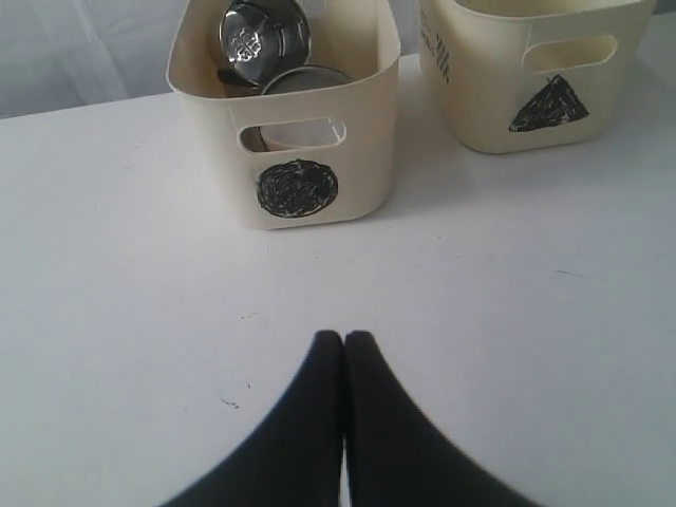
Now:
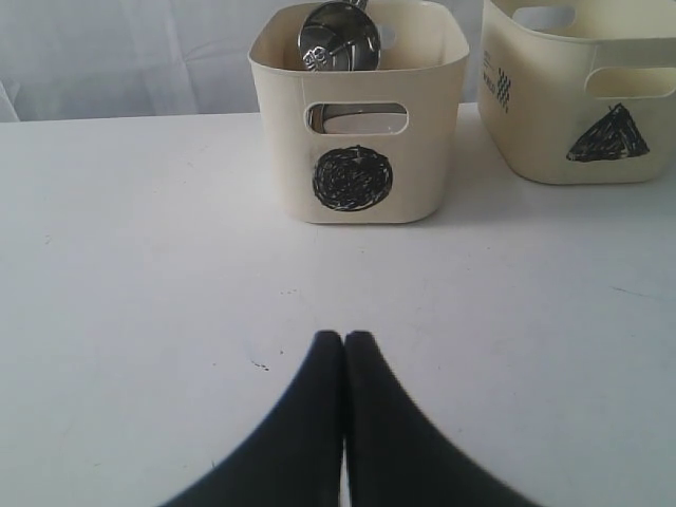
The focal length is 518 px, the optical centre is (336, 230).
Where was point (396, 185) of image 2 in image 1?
[342, 189]
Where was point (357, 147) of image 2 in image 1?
[297, 160]
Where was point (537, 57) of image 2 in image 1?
[471, 34]
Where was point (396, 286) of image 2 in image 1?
[353, 296]
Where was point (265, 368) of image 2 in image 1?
[235, 405]
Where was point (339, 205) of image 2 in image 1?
[288, 213]
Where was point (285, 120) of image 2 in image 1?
[219, 144]
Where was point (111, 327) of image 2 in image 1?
[77, 380]
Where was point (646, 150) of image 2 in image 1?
[586, 114]
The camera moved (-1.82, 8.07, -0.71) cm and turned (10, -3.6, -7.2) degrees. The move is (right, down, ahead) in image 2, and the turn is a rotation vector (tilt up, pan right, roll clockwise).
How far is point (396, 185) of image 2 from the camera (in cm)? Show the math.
In image 1: (342, 189)
Lens distortion: small
Without the rotation = (342, 189) rotated by (-10, 3.6, 7.2) degrees = (374, 283)
Parallax in y = 283 − 185 = 98 px
Pixels from centre = 283 − 230 = 53 px
Depth = (focal length × move down − pixels from centre × move ahead) / parallax = (518 × 8.07 − 53 × (-0.71)) / 98 = (4180.26 − (-37.63)) / 98 = 4217.89 / 98 = 43.0 cm
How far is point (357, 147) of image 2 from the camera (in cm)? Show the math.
In image 1: (297, 160)
Lens distortion: small
Without the rotation = (297, 160) rotated by (-10, 3.6, 7.2) degrees = (333, 248)
Parallax in y = 248 − 147 = 101 px
Pixels from centre = 248 − 230 = 18 px
Depth = (focal length × move down − pixels from centre × move ahead) / parallax = (518 × 8.07 − 18 × (-0.71)) / 101 = (4180.26 − (-12.78)) / 101 = 4193.04 / 101 = 41.5 cm
